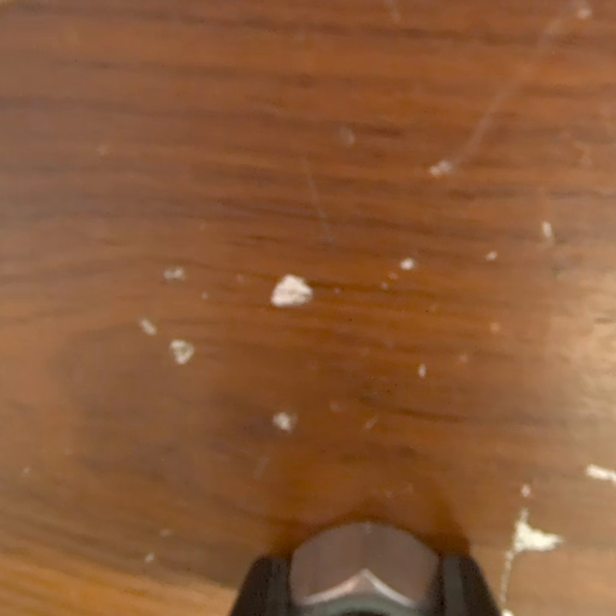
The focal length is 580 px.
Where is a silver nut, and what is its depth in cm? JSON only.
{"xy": [362, 571], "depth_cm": 8.1}
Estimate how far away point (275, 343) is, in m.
0.08
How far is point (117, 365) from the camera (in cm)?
8.0
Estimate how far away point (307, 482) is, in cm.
8.5
